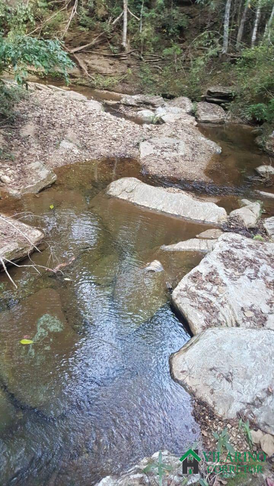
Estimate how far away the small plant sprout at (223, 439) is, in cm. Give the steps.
Edges: (224, 428), (233, 454)
Real span ≈ 22.1 cm
Span in the image = √((233 - 224)² + (454 - 428)²) = 28 px
Focal length ≈ 310 px
Distance = focal length · real span / span in the image = 310 · 22.1 / 28 = 244.7 cm
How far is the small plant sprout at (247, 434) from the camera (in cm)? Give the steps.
Edges: (244, 421), (250, 448)
Real span ≈ 23.7 cm
Span in the image = √((250 - 244)² + (448 - 421)²) = 28 px
Distance = focal length · real span / span in the image = 310 · 23.7 / 28 = 262.4 cm
